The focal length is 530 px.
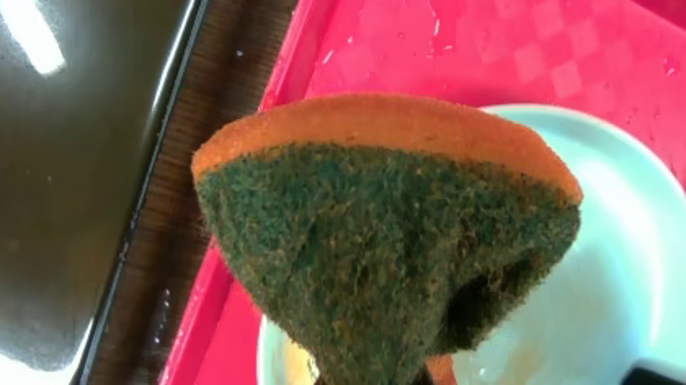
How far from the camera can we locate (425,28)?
19.0 centimetres

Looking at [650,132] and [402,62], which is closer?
[402,62]

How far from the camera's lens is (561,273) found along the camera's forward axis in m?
0.216

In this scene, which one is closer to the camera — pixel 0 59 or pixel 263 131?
pixel 263 131

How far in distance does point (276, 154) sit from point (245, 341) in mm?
146

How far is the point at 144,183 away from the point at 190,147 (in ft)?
0.065

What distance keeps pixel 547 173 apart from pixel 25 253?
177 millimetres

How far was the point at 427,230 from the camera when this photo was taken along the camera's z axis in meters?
0.073

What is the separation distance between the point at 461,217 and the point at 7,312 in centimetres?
17.8

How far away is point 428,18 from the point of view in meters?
0.190

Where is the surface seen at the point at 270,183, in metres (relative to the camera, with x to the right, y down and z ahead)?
(-0.010, -0.001, 0.075)

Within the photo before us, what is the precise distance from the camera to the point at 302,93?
188 millimetres

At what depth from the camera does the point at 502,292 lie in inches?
3.11

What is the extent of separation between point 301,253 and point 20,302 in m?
0.157

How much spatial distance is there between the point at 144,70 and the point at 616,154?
17.4 cm

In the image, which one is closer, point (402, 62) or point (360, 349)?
point (360, 349)

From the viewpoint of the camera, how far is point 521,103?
0.201 metres

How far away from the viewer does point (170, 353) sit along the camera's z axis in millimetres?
203

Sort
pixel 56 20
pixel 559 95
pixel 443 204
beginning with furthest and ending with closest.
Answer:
pixel 559 95, pixel 56 20, pixel 443 204

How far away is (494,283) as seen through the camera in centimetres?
7.8

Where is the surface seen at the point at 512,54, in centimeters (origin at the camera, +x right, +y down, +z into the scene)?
(6.4, -5.2, 19.7)

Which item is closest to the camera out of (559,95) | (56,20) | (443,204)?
(443,204)

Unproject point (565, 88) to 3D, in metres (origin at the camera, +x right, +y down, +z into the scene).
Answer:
(0.088, -0.041, 0.203)
